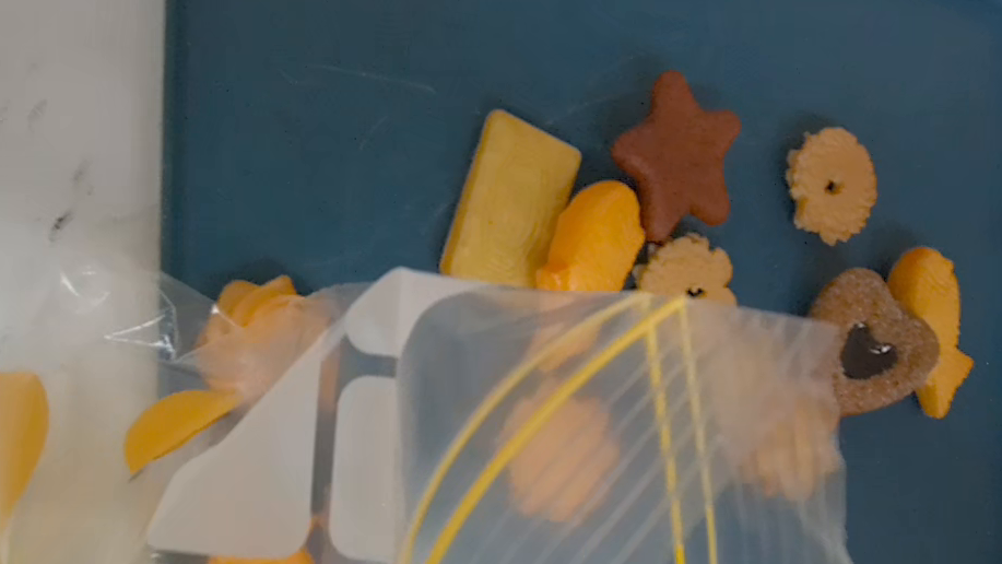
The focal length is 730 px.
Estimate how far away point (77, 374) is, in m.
0.21
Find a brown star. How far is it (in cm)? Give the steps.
Location: (668, 152)
Edges: (642, 222), (717, 111)
Size in the image = sqrt((717 - 642)**2 + (222 - 111)**2) = 134 px
True size ~ 4.4 cm
Distance from the camera = focal length * true size / size in the image = 730 * 4.4 / 134 = 24.0 cm
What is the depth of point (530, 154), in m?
0.24
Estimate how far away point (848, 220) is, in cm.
27.9
